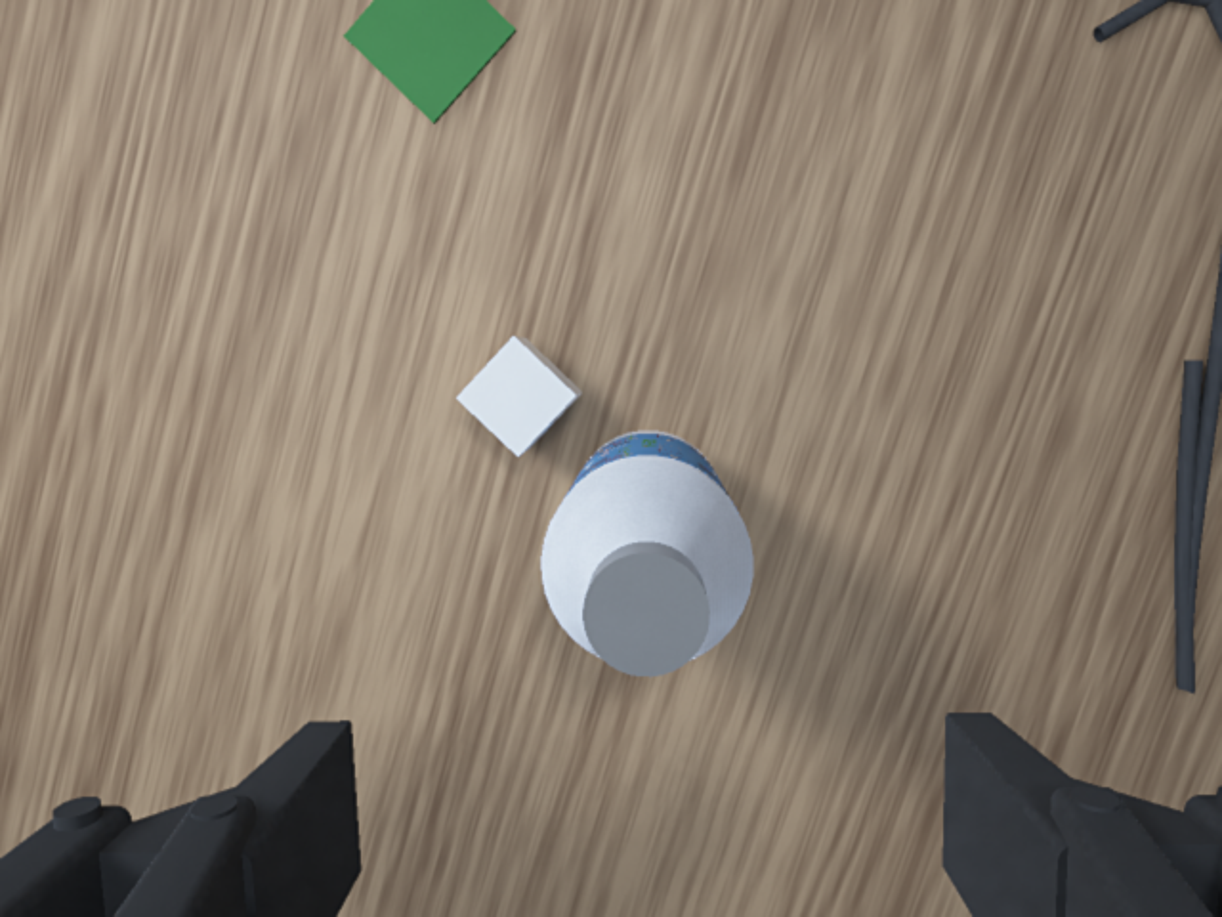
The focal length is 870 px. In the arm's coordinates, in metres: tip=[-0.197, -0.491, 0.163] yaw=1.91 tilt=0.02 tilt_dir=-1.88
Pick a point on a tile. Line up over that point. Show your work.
Tile: at (430, 46)
Going straight down, the gripper lands at: (648, 618)
Error right in the image ≈ -0.082 m
Error up in the image ≈ 0.185 m
Image right, in the arm's axes = (cos(yaw), sin(yaw)) = (cos(1.91), sin(1.91)) = (-0.333, 0.943)
Image up, in the arm's axes = (-sin(yaw), cos(yaw)) = (-0.943, -0.333)
Move = error right × image right + error up × image up = -0.082 × (-0.333, 0.943) + 0.185 × (-0.943, -0.333) = (-0.147, -0.139) m
New position = tip + move = (-0.197, -0.491) + (-0.147, -0.139) = (-0.344, -0.630) m
Distance to move = √((-0.147)² + (-0.139)²) = 0.202 m
Lined up already (within 0.02 m)? 0.202 ≥ 0.02, so no
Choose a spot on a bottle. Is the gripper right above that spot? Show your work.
Bottle: at (648, 577)
Going straight down, the gripper lands at: (648, 618)
Error right in the image ≈ -0.001 m
Error up in the image ≈ 0.010 m
Image right, in the arm's axes = (cos(yaw), sin(yaw)) = (cos(1.91), sin(1.91)) = (-0.333, 0.943)
Image up, in the arm's axes = (-sin(yaw), cos(yaw)) = (-0.943, -0.333)
Move = error right × image right + error up × image up = -0.001 × (-0.333, 0.943) + 0.010 × (-0.943, -0.333) = (-0.009, -0.004) m
New position = tip + move = (-0.197, -0.491) + (-0.009, -0.004) = (-0.206, -0.495) m
Distance to move = √((-0.009)² + (-0.004)²) = 0.010 m
Lined up (within 0.02 m)? 0.010 < 0.02, so yes
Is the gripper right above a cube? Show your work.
Cube: at (518, 394)
Going straight down, the gripper lands at: (648, 618)
Error right in the image ≈ -0.048 m
Error up in the image ≈ 0.049 m
Image right, in the arm's axes = (cos(yaw), sin(yaw)) = (cos(1.91), sin(1.91)) = (-0.333, 0.943)
Image up, in the arm's axes = (-sin(yaw), cos(yaw)) = (-0.943, -0.333)
Move = error right × image right + error up × image up = -0.048 × (-0.333, 0.943) + 0.049 × (-0.943, -0.333) = (-0.030, -0.062) m
New position = tip + move = (-0.197, -0.491) + (-0.030, -0.062) = (-0.227, -0.553) m
Distance to move = √((-0.030)² + (-0.062)²) = 0.069 m
Lined up (within 0.02 m)? 0.069 ≥ 0.02, so no
